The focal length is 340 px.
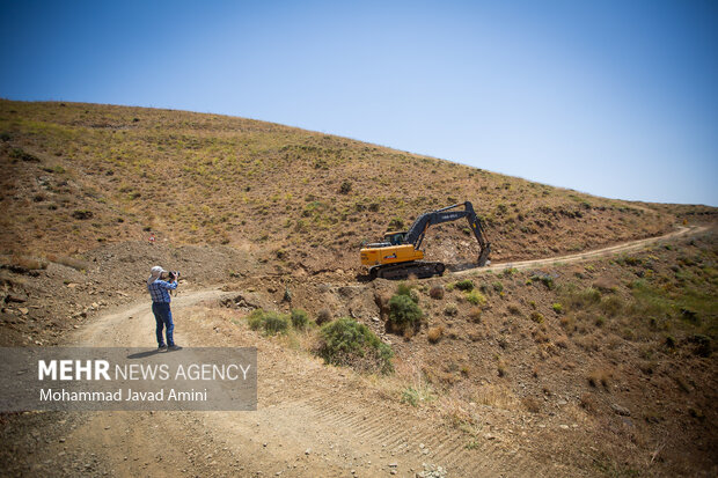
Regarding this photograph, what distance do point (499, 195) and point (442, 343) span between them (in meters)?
27.1

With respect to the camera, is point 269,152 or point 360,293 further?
point 269,152

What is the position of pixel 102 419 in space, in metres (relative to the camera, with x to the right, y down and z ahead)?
(-4.40, 3.10, 5.75)

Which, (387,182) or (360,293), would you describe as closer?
(360,293)

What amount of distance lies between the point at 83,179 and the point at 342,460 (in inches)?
1396

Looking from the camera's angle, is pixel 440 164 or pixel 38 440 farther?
pixel 440 164

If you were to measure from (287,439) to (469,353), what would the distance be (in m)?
11.4

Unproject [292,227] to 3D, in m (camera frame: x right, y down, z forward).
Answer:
(-5.74, -1.00, 28.94)

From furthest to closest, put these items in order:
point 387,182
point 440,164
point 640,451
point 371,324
1. point 440,164
2. point 387,182
3. point 371,324
4. point 640,451

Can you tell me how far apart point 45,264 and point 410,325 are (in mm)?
15622

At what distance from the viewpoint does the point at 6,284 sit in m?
11.0

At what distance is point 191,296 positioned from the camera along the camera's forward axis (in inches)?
643

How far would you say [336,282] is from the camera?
67.2ft

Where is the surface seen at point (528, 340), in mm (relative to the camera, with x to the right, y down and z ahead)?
(8227, 4942, 16266)

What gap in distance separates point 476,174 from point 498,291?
28198 mm

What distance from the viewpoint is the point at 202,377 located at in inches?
289

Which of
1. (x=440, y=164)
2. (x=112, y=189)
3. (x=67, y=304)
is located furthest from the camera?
(x=440, y=164)

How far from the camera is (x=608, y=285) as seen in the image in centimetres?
2088

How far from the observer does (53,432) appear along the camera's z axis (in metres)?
5.30

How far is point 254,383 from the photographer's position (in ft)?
24.4

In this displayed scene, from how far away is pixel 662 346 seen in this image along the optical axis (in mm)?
16094

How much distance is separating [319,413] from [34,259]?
14577 millimetres

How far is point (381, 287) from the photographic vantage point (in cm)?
1850
